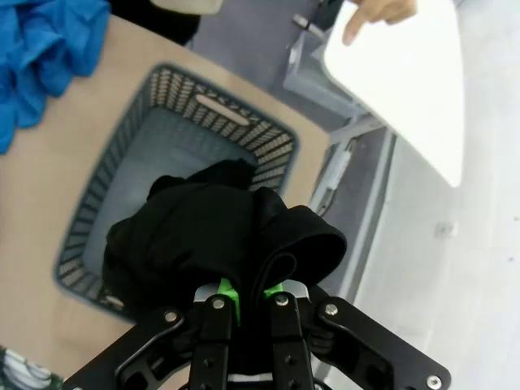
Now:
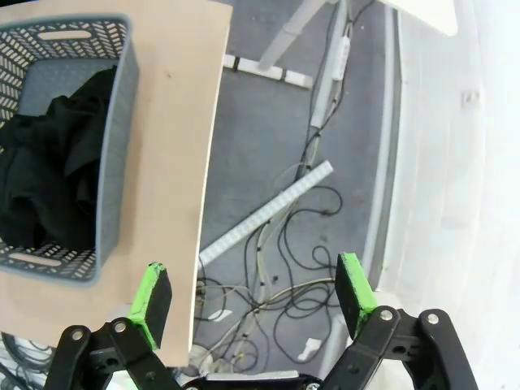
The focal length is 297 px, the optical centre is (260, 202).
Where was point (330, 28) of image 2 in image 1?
[336, 141]
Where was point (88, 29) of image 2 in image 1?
[252, 122]
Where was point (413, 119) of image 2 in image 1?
[388, 236]
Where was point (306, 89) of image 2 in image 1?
hidden
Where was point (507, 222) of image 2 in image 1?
[457, 334]
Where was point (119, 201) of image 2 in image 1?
hidden
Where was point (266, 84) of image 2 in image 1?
hidden
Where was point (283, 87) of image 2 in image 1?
hidden
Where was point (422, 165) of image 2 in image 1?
[387, 278]
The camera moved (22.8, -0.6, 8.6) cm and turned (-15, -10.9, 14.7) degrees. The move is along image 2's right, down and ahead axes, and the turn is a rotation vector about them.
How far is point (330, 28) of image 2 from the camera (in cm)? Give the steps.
Same point in image 1: (336, 141)
Lens distortion: too large to triangulate
Depth ≈ 137.8 cm
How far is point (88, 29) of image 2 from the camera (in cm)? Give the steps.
Same point in image 1: (252, 122)
Lens distortion: too large to triangulate
Depth ≈ 27.2 cm
